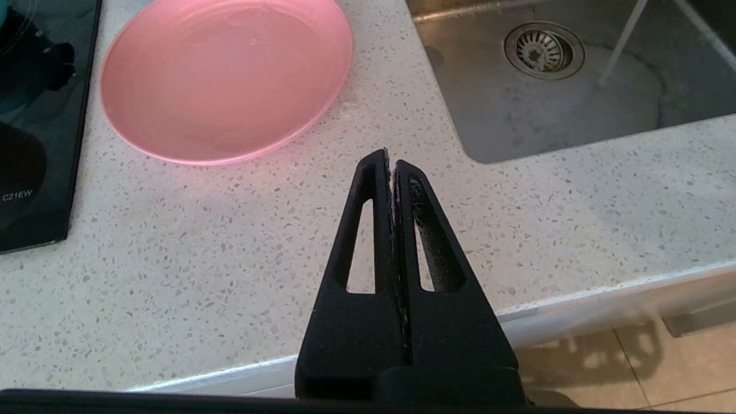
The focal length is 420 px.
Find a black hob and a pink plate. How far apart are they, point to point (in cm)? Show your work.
Black hob: at (6, 161), depth ≈ 33.0 cm
Pink plate: at (224, 65), depth ≈ 36.3 cm
Gap in the image plane ≈ 18.4 cm
Depth gap = 36.3 − 33.0 = 3.3 cm
Total distance = √(gap in the image plane² + depth gap²) = √(18.4² + 3.3²) = 18.7 cm
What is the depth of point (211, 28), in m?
0.382
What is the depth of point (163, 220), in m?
0.294
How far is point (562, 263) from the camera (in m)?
0.258
